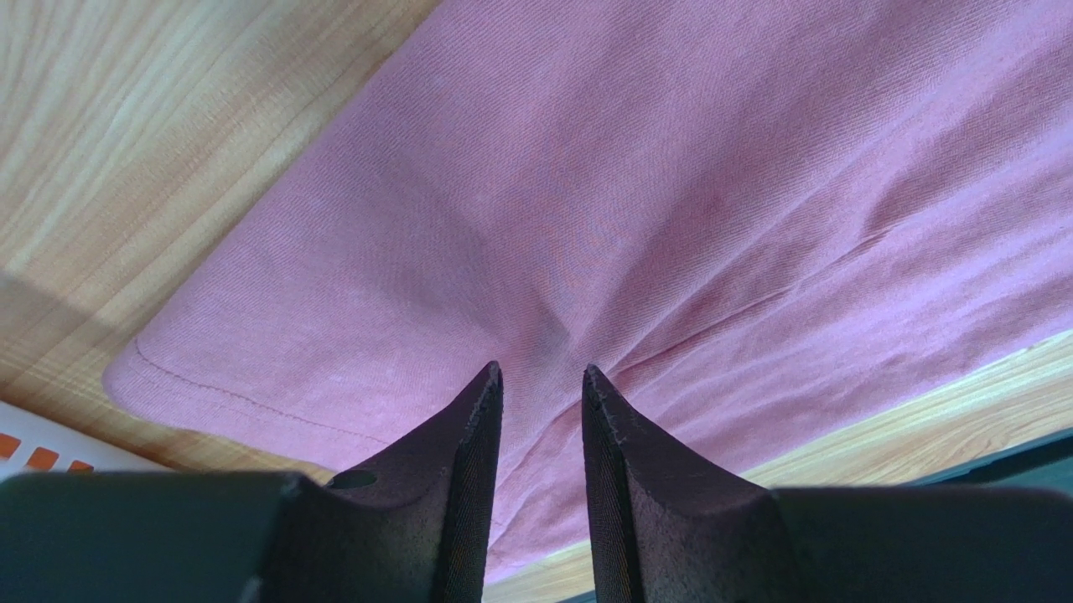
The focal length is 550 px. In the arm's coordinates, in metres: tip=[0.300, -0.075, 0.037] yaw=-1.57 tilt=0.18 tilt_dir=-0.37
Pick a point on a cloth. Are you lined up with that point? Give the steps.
Cloth: pixel (721, 198)
Where the gripper would land: (537, 324)
Gap right in the picture: about 0.047 m
Gap up in the picture: about 0.043 m
Picture right, in the arm's axes = (cos(yaw), sin(yaw)) = (cos(-1.57), sin(-1.57)) = (0.001, -1.000)
Picture up, in the arm's axes = (-sin(yaw), cos(yaw)) = (1.000, 0.001)
Move = gap right * picture right + gap up * picture up = 0.047 * (0.001, -1.000) + 0.043 * (1.000, 0.001) = (0.043, -0.047) m
Goal = tip + move = (0.300, -0.075) + (0.043, -0.047) = (0.343, -0.122) m
Length of the move = sqrt(0.043^2 + (-0.047)^2) = 0.064 m
Lined up (within 0.02 m)? 0.064 >= 0.02, so no
